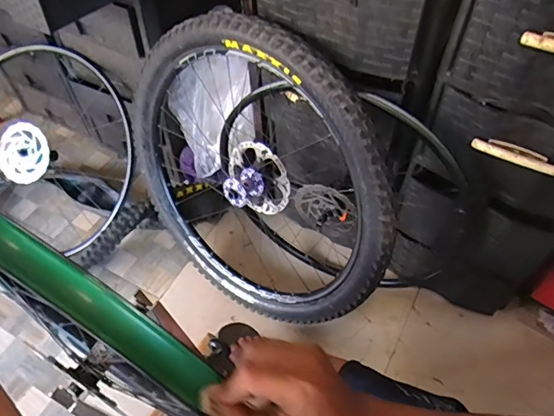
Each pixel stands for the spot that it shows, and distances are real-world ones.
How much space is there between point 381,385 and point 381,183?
1.061 ft

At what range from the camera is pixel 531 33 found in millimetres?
584

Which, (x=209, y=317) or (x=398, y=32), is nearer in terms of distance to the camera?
(x=398, y=32)

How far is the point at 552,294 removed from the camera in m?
1.032

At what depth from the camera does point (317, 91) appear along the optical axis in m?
0.735

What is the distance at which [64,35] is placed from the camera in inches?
47.30

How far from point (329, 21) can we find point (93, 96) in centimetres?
84.4

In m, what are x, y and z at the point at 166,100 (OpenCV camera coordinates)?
(-0.265, -0.257, 1.082)

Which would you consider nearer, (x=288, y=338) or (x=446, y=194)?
(x=446, y=194)

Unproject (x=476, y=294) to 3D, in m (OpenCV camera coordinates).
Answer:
(0.502, 0.217, 1.120)

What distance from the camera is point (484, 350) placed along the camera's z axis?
1.108 m

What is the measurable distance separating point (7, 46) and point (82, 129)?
0.319 metres

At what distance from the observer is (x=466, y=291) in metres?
1.127

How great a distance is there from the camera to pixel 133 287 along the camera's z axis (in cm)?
125.1

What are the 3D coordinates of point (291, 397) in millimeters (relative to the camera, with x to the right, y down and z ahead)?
(11, 142, 335)

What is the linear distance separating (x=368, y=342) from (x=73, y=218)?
2.978 feet

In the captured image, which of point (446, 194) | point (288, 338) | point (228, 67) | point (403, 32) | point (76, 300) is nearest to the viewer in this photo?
point (76, 300)

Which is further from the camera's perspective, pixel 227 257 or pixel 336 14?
pixel 227 257

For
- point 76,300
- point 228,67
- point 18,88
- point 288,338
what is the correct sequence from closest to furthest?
point 76,300
point 228,67
point 288,338
point 18,88

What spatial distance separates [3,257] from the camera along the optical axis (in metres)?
0.346

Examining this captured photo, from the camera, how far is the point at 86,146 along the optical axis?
1.565 m

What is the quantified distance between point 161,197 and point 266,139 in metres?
0.320

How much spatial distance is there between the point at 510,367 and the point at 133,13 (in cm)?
120.9
